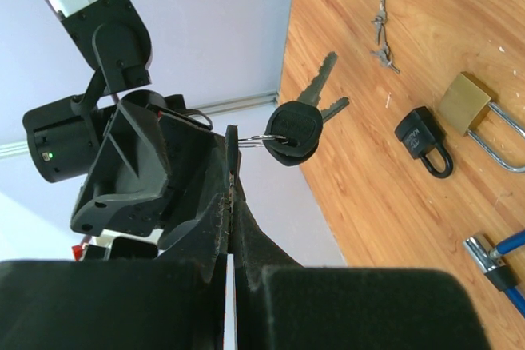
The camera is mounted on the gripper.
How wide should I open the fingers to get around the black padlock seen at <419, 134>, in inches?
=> 1.9 inches.
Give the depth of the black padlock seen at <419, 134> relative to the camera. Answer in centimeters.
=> 43.1 centimeters.
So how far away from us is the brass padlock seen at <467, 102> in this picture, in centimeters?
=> 36.4 centimeters.
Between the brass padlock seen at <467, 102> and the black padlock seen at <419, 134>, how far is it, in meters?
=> 0.074 meters.
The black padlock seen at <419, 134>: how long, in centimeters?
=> 8.7 centimeters.
